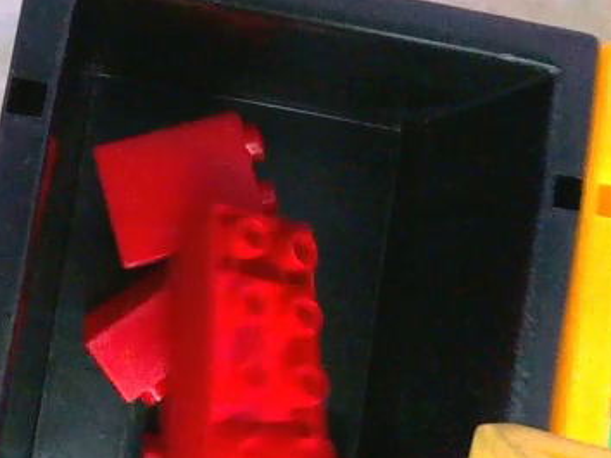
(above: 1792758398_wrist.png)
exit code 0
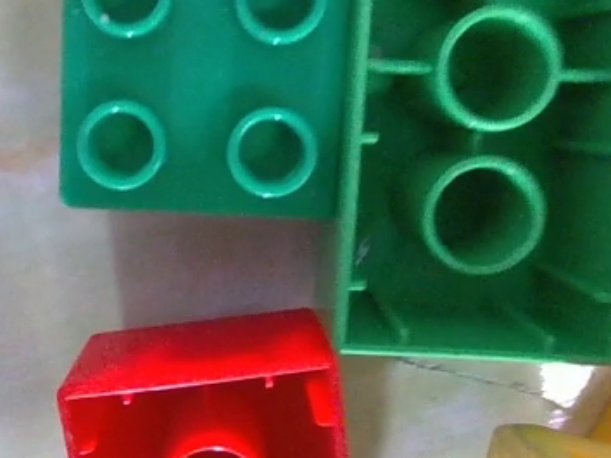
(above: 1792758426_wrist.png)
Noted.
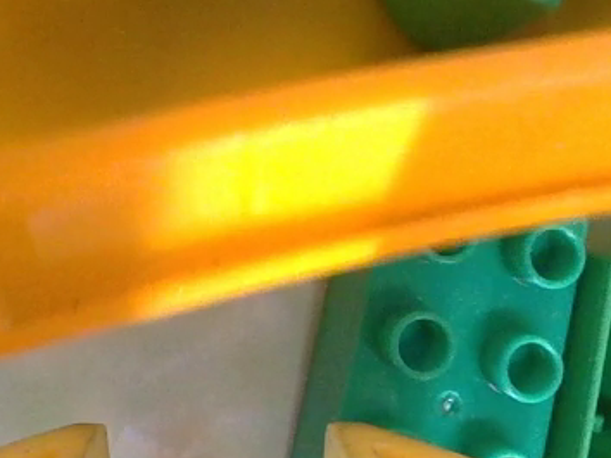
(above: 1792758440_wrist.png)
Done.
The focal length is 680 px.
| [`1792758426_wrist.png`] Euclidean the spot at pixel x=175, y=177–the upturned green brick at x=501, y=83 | 1.5 in |
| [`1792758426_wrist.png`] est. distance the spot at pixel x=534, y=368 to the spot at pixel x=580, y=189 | 1.3 in |
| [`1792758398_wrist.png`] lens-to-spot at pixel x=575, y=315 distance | 5.9 in |
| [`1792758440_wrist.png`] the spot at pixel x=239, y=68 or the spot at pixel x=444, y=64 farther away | the spot at pixel x=239, y=68 |
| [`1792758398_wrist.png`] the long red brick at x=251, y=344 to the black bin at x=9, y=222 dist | 2.5 in |
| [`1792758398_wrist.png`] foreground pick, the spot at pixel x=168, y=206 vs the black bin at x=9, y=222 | the black bin at x=9, y=222 |
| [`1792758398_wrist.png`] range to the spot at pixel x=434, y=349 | 7.2 in |
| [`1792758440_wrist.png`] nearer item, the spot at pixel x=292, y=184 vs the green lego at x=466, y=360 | the spot at pixel x=292, y=184 |
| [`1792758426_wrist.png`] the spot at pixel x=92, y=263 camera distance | 3.7 in |
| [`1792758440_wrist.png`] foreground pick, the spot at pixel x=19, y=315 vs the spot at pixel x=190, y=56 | the spot at pixel x=19, y=315 |
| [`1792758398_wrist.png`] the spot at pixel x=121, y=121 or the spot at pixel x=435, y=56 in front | the spot at pixel x=435, y=56 |
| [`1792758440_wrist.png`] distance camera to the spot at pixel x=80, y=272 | 2.7 in |
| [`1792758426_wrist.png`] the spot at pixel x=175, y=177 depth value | 2.9 in |
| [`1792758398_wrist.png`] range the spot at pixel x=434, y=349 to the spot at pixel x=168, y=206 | 3.1 in |
